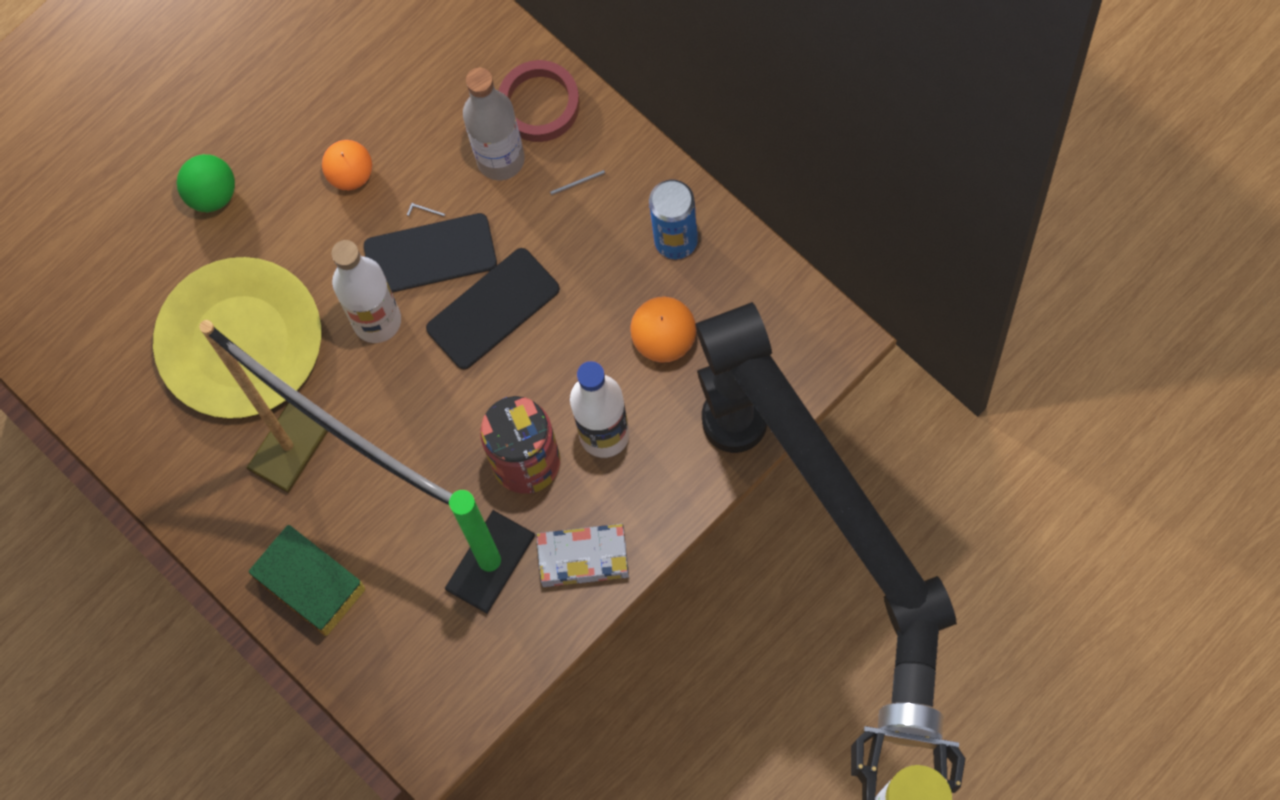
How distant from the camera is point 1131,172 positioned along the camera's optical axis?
389.6 cm

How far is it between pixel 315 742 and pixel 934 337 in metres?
1.111

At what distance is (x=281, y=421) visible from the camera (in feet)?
9.595

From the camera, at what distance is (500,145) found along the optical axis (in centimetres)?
291.9

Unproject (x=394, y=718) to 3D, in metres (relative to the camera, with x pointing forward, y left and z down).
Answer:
(2.827, 0.283, 0.367)

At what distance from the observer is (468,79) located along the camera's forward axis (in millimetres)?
2807

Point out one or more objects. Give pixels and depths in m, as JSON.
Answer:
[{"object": "phone", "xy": [433, 252], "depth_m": 2.985}]

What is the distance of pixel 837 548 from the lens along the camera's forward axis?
3.741 meters

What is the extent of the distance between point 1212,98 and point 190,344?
1795 millimetres

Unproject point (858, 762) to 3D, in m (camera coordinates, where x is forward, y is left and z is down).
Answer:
(2.662, -0.237, 0.394)

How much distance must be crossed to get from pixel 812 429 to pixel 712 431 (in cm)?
26.7

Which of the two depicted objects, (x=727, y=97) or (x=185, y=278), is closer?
(x=185, y=278)

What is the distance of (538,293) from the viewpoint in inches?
116.64

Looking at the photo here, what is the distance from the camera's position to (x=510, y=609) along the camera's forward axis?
285.8cm

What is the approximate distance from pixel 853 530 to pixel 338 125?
2.827 ft

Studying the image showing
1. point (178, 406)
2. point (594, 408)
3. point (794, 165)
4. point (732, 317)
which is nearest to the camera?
point (732, 317)

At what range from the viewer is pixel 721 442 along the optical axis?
2870mm

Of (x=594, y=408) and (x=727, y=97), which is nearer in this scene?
(x=594, y=408)
